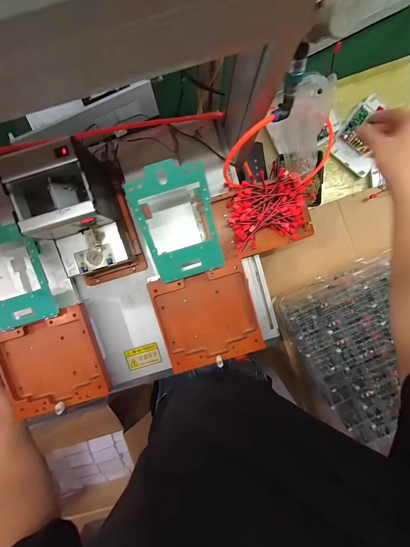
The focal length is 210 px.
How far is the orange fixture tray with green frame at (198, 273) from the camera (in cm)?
40.1
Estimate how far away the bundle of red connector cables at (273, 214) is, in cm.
45.4
